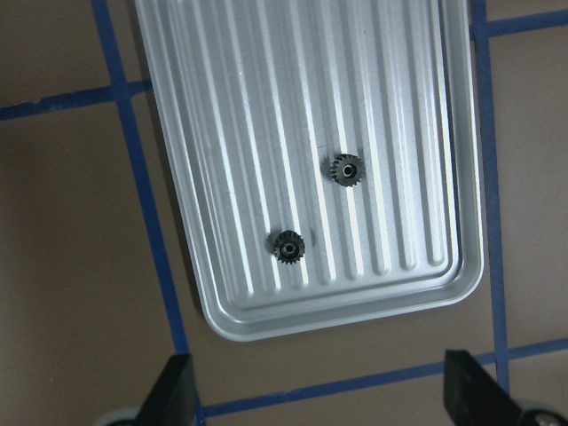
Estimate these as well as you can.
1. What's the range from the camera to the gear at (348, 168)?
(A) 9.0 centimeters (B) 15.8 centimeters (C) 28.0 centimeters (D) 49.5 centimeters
(C) 28.0 centimeters
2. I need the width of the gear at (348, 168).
2.3 centimeters.
